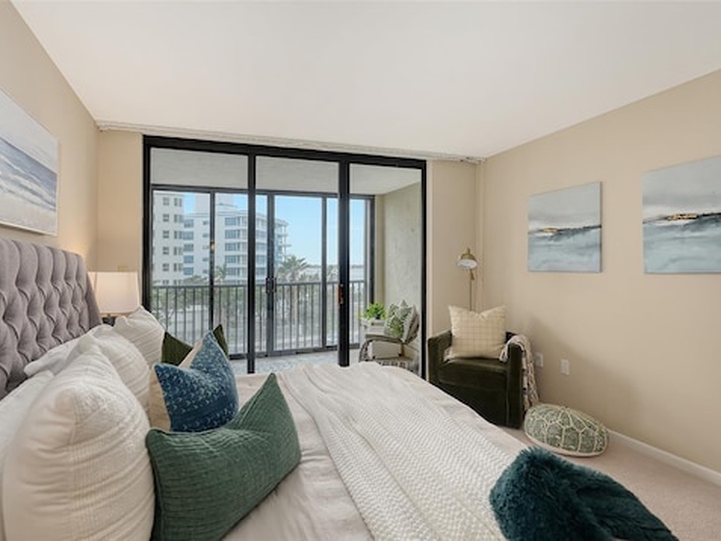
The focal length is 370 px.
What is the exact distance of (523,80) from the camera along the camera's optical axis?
7.89ft

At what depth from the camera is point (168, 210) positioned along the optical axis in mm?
3334

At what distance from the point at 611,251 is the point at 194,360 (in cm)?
308

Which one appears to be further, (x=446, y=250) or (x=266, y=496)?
(x=446, y=250)

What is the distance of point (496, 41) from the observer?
196 cm

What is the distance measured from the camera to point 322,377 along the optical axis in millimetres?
2125

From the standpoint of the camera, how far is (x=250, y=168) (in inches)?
138

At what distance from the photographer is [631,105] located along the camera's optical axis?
9.27 feet

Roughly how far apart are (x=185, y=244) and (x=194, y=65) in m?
1.74

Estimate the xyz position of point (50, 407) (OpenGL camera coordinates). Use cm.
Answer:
(-57, -25, -65)

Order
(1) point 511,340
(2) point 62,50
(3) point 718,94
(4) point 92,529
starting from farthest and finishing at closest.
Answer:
1. (1) point 511,340
2. (3) point 718,94
3. (2) point 62,50
4. (4) point 92,529

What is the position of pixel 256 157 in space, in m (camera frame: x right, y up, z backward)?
(-1.02, 1.10, -3.53)

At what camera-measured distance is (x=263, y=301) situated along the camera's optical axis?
3.61 m

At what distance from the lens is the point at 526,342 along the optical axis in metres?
3.29

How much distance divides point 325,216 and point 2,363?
299cm

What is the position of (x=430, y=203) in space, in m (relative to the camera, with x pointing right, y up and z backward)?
(0.76, 0.75, -4.16)

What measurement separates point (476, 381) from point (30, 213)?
3.15 metres

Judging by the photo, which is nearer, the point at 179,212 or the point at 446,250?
the point at 179,212

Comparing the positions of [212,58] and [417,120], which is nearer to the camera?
[212,58]

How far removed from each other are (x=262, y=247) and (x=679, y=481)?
3538mm

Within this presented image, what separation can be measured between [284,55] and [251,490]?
6.81 feet

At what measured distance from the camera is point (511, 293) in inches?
153

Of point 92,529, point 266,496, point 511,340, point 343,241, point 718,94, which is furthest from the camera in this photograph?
point 343,241
